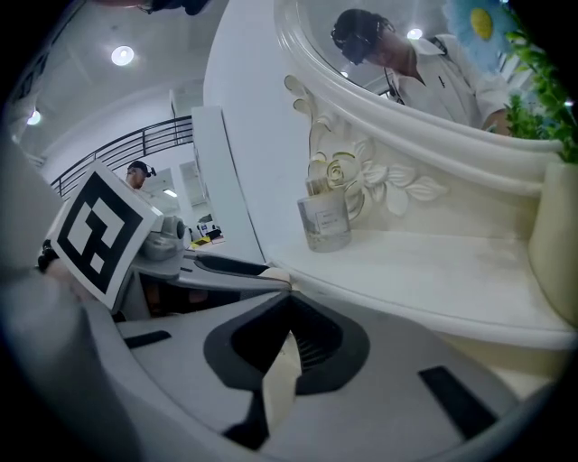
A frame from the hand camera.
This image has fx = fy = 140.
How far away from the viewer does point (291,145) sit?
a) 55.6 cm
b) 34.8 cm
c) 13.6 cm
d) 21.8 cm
b
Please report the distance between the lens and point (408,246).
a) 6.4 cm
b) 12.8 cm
b
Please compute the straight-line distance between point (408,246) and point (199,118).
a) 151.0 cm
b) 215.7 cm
a
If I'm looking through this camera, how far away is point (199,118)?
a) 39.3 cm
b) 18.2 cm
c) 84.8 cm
c
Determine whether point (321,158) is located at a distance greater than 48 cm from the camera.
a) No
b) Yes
a
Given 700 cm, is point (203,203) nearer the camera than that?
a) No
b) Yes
b
